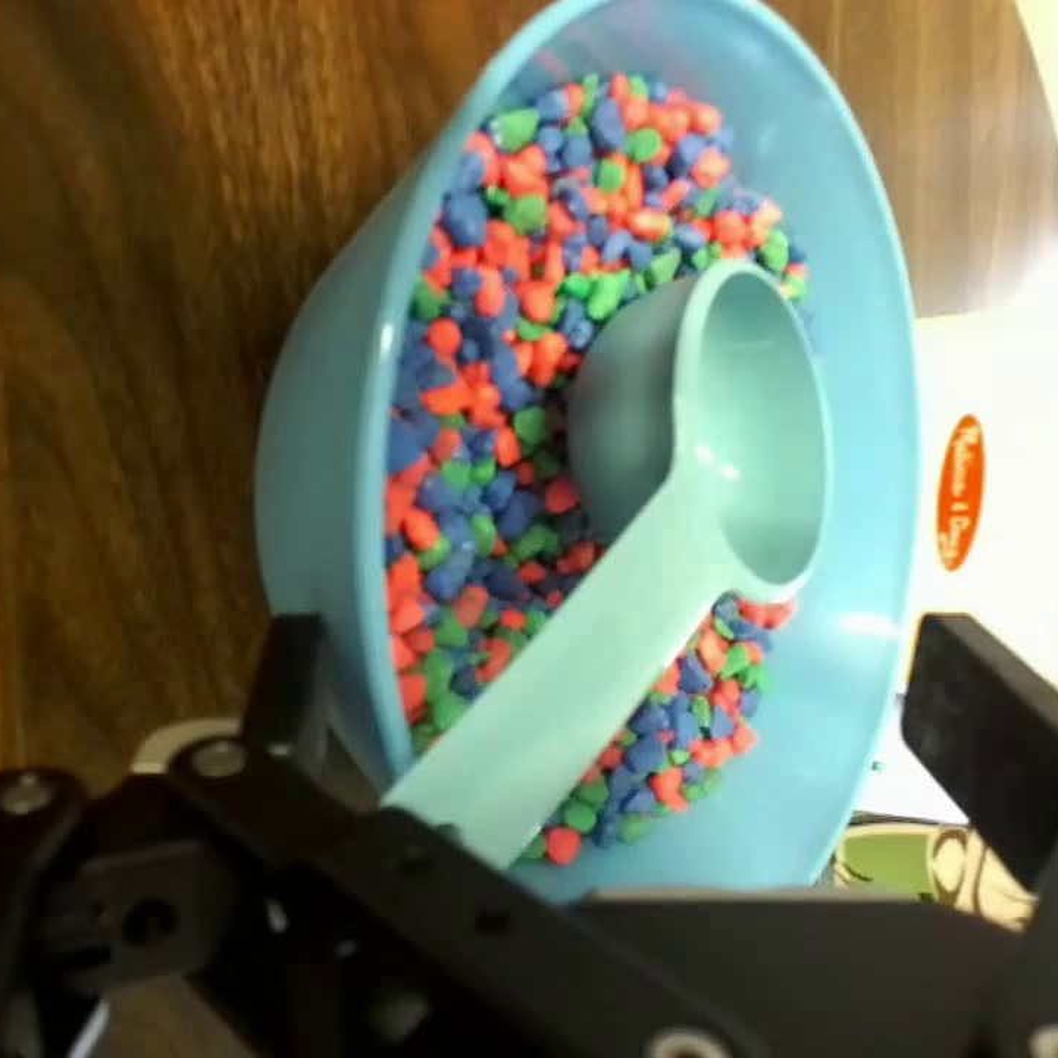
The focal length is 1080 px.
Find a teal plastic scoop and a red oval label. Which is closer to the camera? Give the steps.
Teal plastic scoop: at (701, 553), depth ≈ 17.0 cm
Red oval label: at (963, 472), depth ≈ 36.9 cm
Depths: 17.0 < 36.9
Closer: teal plastic scoop
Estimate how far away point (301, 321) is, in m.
0.18
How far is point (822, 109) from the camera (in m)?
0.21
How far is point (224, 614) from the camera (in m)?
0.19
